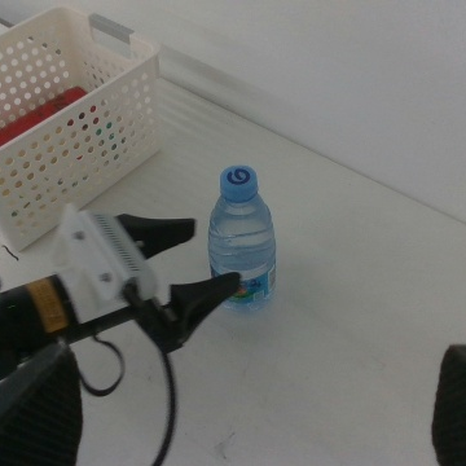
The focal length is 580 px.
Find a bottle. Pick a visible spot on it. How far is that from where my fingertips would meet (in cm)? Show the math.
Where the fingertips would meet: pixel (259, 388), depth ≈ 11.9 cm
Bottle: pixel (242, 234), depth ≈ 50.2 cm
Forward = object depth - fingertip depth = 50.2 - 11.9 = 38.3 cm
Right of the fingertips ≈ 0.7 cm
Down from the fingertips ≈ -3.0 cm
Straight-line distance = sqrt(forward^2 + right^2 + down^2) = sqrt(38.3^2 + 0.7^2 + (-3.0)^2) = 38.4 cm
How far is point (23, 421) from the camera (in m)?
0.091
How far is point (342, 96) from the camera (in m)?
0.671
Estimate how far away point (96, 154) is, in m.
0.656
